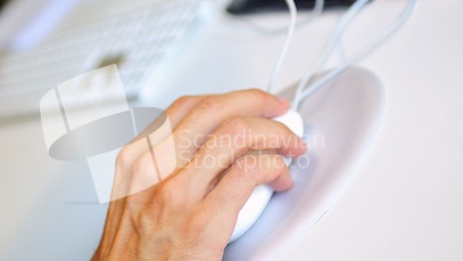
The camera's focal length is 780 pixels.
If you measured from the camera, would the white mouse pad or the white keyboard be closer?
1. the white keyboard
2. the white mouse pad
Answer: 2
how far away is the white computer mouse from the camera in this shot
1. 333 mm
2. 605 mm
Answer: 2
